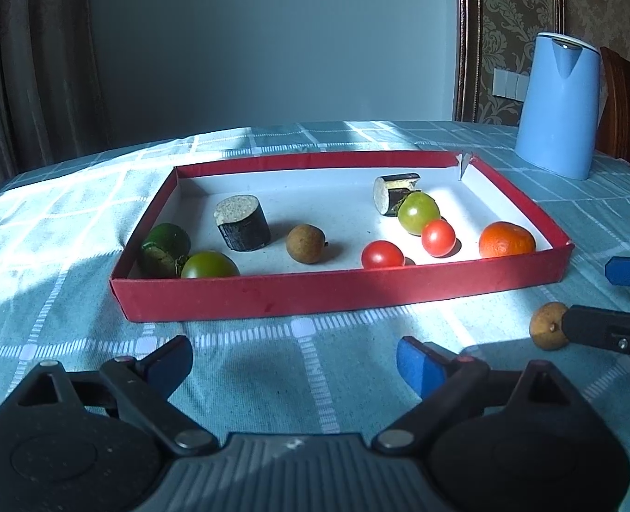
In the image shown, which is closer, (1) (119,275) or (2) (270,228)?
(1) (119,275)

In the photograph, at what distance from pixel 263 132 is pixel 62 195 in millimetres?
331

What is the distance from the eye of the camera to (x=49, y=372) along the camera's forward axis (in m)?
0.07

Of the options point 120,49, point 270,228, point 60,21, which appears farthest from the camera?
point 120,49

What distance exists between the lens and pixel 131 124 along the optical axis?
3.464 feet

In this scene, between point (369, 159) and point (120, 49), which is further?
point (120, 49)

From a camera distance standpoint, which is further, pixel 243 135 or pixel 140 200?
pixel 243 135

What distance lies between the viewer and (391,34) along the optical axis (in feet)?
2.95

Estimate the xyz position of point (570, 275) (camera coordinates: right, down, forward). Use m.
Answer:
(0.209, 0.016, 0.225)

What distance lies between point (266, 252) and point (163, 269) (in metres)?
0.07

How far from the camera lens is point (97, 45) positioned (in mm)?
875

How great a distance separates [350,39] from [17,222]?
1.00m

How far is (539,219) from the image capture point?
24.7 centimetres

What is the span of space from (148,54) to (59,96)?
1.089 ft

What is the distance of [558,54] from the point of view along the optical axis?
35.8 centimetres

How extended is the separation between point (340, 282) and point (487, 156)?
41.2 cm

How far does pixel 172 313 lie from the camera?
7.25 inches

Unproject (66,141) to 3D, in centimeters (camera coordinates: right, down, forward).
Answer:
(-81.6, -38.2, 87.8)

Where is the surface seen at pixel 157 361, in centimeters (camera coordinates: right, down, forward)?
(-5.1, 3.5, 10.1)

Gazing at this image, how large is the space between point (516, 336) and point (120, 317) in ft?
0.80

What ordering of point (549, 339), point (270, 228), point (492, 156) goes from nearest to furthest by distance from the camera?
point (549, 339), point (270, 228), point (492, 156)

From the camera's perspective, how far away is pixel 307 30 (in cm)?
90.5

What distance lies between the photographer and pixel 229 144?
1.593 feet
